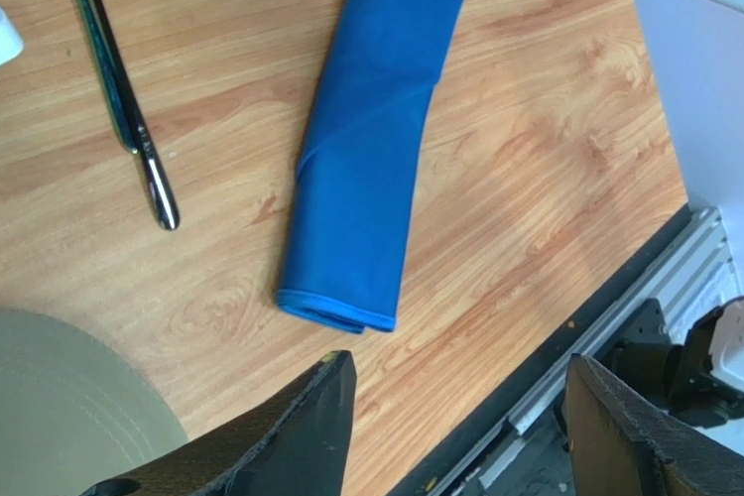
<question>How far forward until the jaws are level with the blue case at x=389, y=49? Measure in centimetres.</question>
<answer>30.6 cm.</answer>
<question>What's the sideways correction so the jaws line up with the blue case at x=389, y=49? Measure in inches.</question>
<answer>Left 2.0 in.</answer>
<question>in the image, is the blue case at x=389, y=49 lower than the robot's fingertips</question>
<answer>No.</answer>
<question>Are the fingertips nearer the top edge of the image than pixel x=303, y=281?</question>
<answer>No.</answer>
